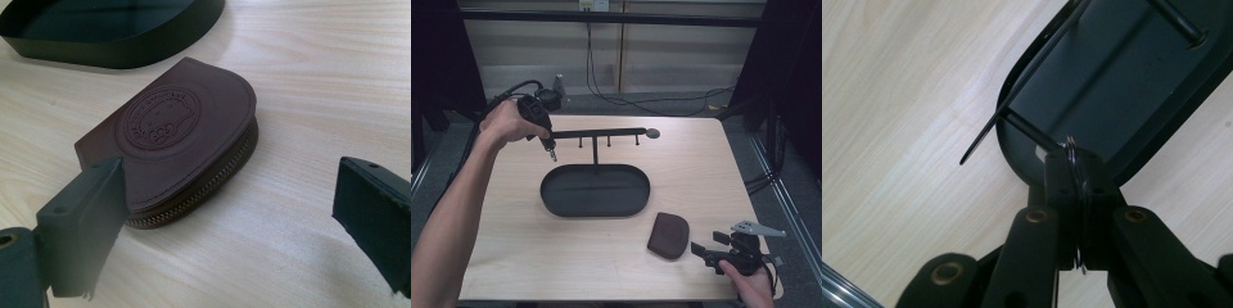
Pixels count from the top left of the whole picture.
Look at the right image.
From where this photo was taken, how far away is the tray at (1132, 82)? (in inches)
About 10.8 inches

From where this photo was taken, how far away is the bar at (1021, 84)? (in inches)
About 10.9 inches

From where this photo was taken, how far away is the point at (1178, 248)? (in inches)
About 2.3 inches

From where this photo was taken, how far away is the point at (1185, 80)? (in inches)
About 10.7 inches

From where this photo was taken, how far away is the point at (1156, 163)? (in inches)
About 11.3 inches

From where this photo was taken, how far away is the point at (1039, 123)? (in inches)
About 11.2 inches

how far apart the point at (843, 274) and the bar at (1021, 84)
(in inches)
About 11.1 inches

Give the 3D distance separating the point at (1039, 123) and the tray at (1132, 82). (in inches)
About 4.0 inches

